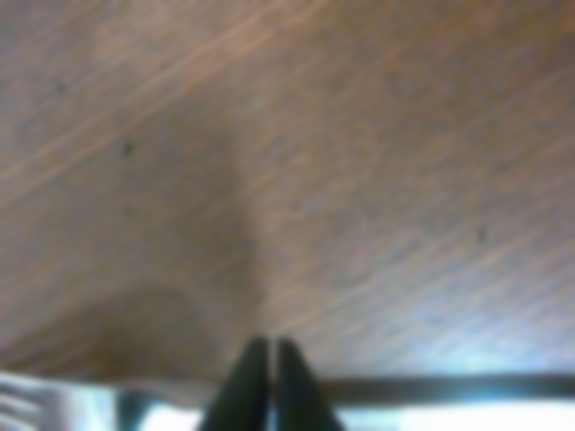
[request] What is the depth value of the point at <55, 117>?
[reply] 4.5 in.
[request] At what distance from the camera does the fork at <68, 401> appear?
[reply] 4.5 in.
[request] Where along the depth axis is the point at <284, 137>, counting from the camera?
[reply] 4.4 in.
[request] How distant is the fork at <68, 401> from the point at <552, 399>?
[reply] 5.5 in.
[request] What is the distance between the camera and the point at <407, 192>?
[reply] 4.4 in.
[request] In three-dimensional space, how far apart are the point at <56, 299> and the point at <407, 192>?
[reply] 4.3 in.
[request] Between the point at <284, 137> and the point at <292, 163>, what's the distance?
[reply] 0.3 in.
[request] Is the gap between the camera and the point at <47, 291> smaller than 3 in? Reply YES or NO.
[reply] NO.
